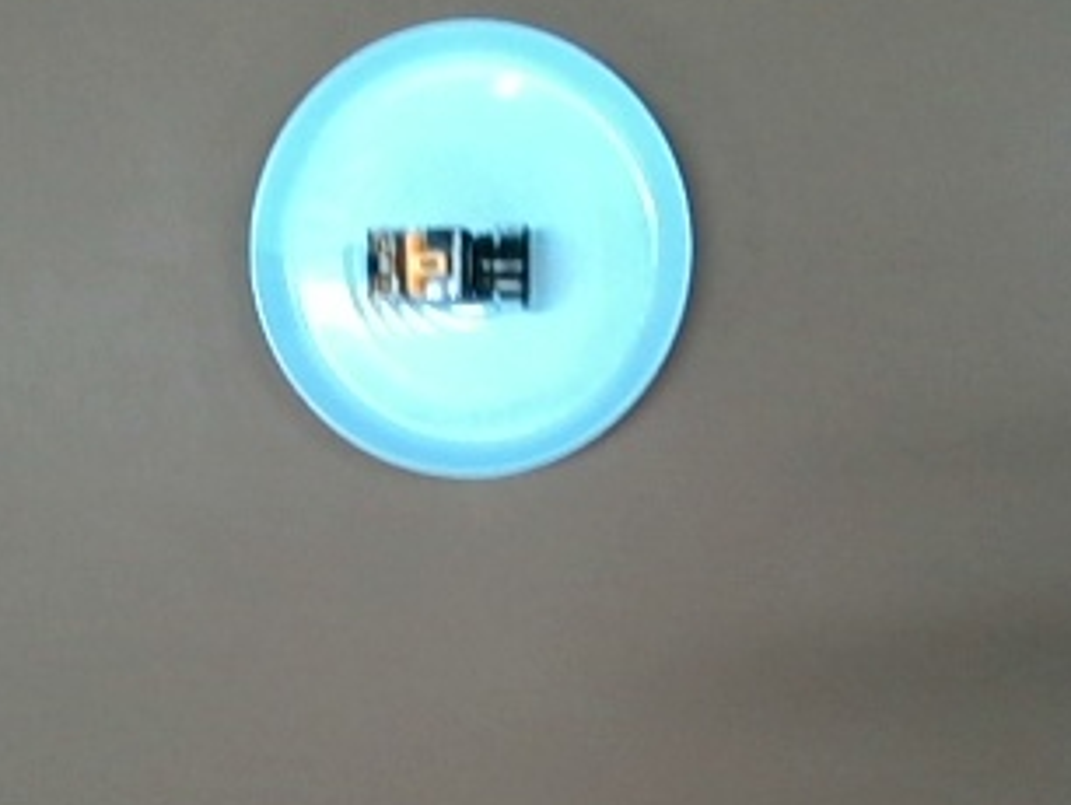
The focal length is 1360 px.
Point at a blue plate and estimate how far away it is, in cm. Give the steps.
Location: (568, 369)
Opposite edges: (472, 19), (472, 477)
Apparent span = 477 - 19 = 458 px
Actual span ≈ 18.8 cm
Distance = focal length · actual span / apparent span = 1360 · 18.8 / 458 = 55.8 cm
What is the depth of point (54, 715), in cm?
63.6
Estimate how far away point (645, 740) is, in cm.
60.9
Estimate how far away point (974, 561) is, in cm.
58.1
